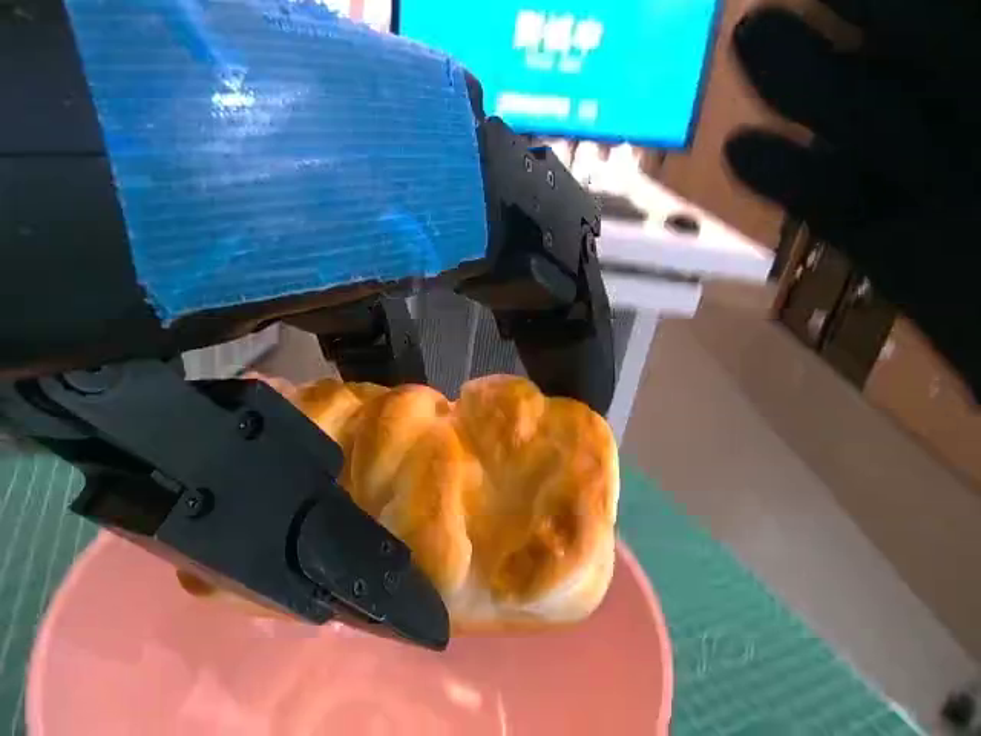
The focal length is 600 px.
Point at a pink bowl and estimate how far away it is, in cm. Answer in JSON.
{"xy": [583, 692], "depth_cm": 22.4}
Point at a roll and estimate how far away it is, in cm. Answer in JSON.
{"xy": [491, 508], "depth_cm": 13.4}
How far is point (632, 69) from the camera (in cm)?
105.6
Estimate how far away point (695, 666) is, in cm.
30.4
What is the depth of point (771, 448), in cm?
209.3
